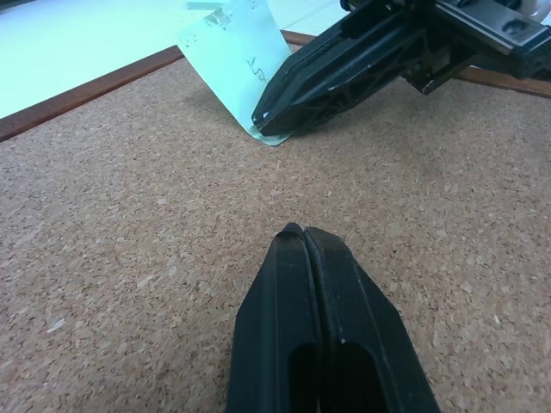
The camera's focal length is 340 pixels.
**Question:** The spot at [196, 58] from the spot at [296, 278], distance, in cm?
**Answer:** 12.8 centimetres

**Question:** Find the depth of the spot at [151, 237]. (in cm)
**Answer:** 11.6 centimetres

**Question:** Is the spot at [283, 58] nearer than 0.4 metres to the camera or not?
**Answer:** yes

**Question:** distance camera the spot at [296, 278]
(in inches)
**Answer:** 2.8 inches

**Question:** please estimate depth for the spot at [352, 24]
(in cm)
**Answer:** 14.4 centimetres

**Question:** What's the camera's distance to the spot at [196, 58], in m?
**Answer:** 0.157 metres

